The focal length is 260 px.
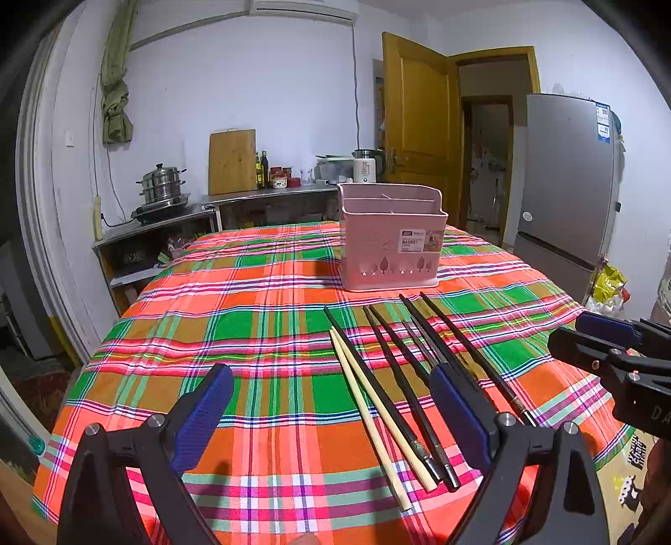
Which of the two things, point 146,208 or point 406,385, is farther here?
point 146,208

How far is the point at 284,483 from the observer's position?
134mm

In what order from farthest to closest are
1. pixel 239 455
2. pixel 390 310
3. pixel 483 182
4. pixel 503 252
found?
pixel 483 182
pixel 503 252
pixel 390 310
pixel 239 455

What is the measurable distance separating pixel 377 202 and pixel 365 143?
183.8 cm

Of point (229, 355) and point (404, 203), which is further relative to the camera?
point (404, 203)

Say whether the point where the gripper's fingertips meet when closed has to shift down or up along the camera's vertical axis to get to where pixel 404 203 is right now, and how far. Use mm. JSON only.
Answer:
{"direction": "up", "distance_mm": 167}

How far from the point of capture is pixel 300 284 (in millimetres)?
372

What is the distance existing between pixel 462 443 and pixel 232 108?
195.8cm

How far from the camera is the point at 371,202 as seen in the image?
1.147 feet

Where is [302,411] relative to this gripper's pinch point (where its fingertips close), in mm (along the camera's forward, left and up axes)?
(60, 24, -60)

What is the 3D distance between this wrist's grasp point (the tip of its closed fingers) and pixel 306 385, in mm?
99

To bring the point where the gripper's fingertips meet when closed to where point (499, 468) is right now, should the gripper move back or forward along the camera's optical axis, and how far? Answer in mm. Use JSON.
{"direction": "back", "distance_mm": 87}

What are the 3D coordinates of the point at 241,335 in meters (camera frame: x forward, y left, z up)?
(0.277, 0.103, -0.047)

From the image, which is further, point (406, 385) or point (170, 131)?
point (170, 131)

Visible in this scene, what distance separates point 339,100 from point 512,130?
2.181 meters

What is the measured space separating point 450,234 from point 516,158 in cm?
285.2

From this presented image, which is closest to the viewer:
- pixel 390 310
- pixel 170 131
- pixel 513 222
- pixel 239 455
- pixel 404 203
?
pixel 239 455

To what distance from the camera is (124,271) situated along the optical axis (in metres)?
1.145

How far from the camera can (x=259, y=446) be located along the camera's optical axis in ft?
0.522

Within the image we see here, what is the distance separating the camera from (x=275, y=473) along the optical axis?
140 mm

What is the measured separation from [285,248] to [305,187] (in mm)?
1176

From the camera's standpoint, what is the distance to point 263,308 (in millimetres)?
318

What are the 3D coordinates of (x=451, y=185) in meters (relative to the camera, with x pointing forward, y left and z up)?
(1.927, -1.031, 0.939)

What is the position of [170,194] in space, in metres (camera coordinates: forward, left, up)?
(1.167, 0.916, 0.556)

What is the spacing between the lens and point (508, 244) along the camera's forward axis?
2.672 meters

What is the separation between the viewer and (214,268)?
0.427 meters

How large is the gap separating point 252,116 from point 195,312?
1702 mm
